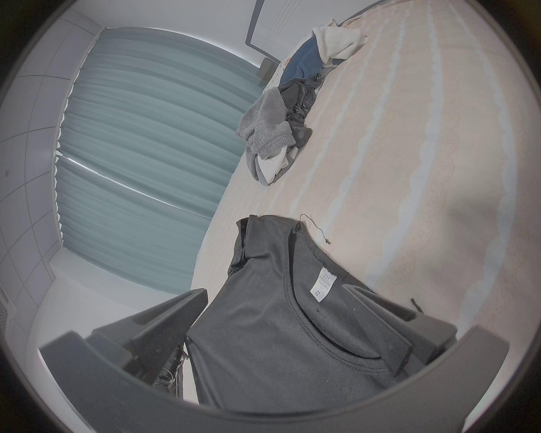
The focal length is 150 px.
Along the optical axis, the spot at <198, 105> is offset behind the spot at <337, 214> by 97.1 centimetres.
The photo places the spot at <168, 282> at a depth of 201.8 centimetres.
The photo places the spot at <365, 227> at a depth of 12.3 centimetres.
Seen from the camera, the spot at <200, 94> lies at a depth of 108.2 centimetres.
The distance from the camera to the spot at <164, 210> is 149.4 centimetres.
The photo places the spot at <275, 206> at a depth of 29.0 centimetres.
